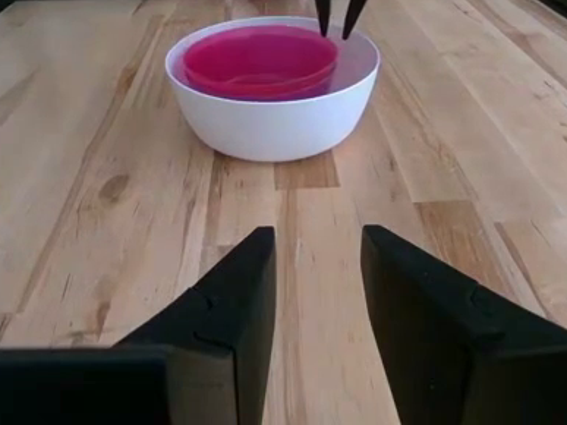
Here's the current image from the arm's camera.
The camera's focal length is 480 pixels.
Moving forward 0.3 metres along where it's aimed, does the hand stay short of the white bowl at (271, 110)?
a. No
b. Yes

a

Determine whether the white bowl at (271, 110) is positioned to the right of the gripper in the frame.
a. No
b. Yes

a

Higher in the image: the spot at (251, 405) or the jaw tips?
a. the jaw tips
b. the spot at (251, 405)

a

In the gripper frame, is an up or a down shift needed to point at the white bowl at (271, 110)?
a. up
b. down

b

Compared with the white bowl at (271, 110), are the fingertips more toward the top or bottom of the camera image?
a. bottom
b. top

a

